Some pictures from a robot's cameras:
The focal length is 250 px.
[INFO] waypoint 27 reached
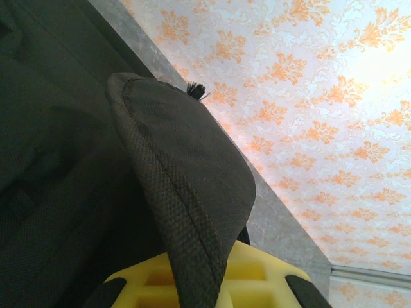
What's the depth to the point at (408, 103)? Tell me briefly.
35.6 centimeters from the camera.

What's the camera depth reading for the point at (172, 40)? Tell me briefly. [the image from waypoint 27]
About 41.4 centimeters from the camera.

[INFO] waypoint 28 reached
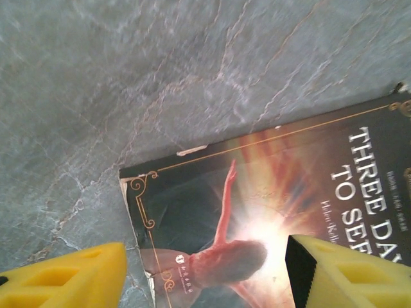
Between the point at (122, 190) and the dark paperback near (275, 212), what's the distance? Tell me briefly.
They're about 9.7 centimeters apart.

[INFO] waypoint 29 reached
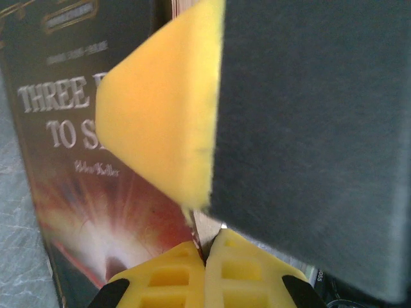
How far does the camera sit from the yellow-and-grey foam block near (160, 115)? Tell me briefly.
It's about 4.5 centimeters away.

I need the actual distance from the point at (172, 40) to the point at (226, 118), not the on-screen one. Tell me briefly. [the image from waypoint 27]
Approximately 17.9 centimeters.

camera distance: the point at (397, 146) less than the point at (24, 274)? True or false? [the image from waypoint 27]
False.

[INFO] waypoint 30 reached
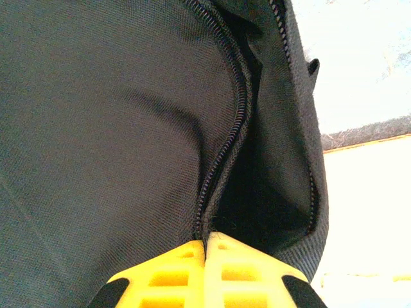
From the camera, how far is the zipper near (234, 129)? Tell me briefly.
Its depth is about 16.5 centimeters.

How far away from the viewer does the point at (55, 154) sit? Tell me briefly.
19.7 centimeters, roughly.

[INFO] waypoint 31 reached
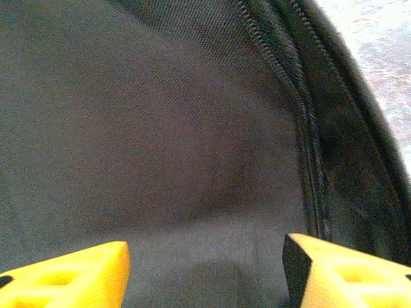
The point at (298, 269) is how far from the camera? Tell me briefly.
About 8.0 centimeters.

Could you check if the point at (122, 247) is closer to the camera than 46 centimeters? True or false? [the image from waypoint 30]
True.

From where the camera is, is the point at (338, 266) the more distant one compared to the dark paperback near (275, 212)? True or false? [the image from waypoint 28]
False.

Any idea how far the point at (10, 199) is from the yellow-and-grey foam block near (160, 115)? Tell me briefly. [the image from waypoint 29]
Roughly 19.8 centimeters in a straight line.

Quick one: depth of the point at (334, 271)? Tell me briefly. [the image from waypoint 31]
6.5 centimeters.

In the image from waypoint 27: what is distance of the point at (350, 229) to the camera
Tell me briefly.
66.9 centimeters or so.

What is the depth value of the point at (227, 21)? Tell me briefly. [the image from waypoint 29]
It's roughly 3.9 centimeters from the lens.

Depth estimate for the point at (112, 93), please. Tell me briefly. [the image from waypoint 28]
The depth is 15.8 centimeters.

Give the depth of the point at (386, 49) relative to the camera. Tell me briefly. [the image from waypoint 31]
17.4 centimeters.

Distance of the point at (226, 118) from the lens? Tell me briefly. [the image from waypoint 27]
The depth is 50.8 centimeters.

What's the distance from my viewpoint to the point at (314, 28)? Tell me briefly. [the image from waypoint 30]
Roughly 17.3 centimeters from the viewpoint.

